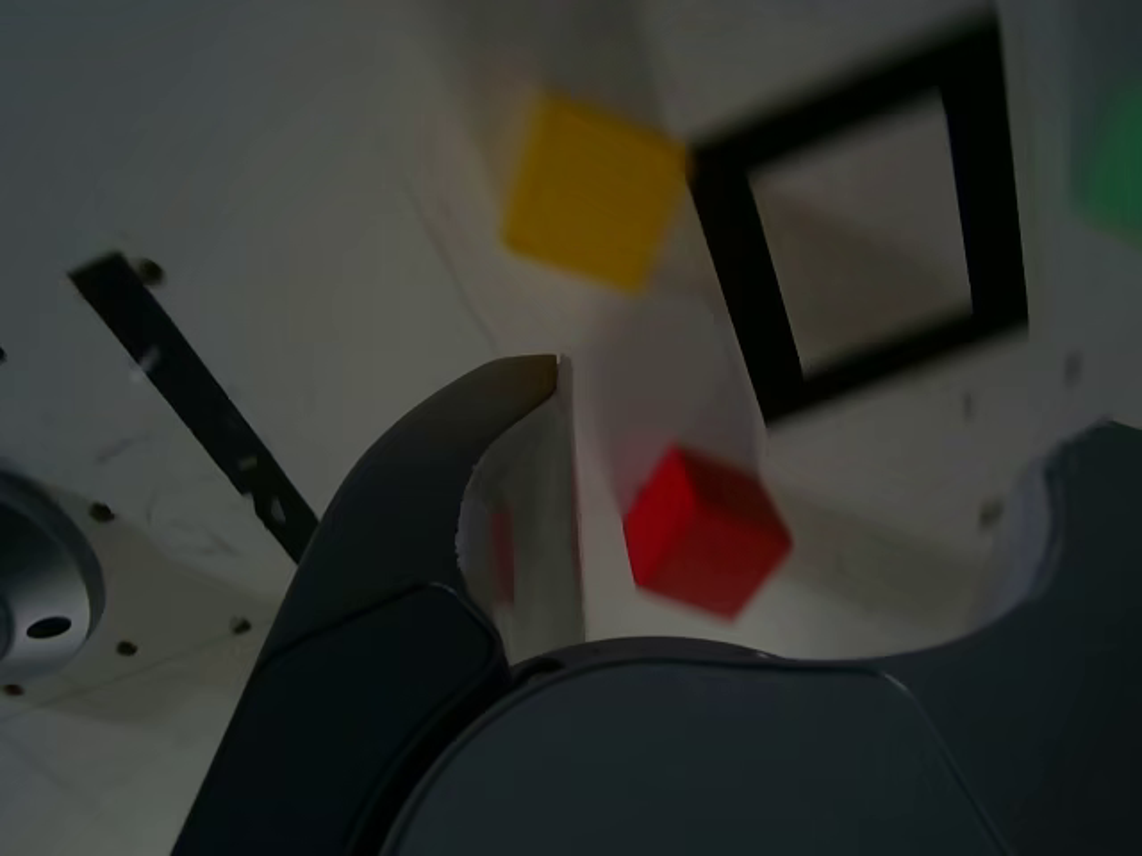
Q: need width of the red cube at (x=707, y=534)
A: The span of the red cube at (x=707, y=534) from edge to edge is 5.7 cm.
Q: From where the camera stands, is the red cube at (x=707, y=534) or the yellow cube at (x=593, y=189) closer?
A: Of the red cube at (x=707, y=534) and the yellow cube at (x=593, y=189), the one in front from the camera's view is the yellow cube.
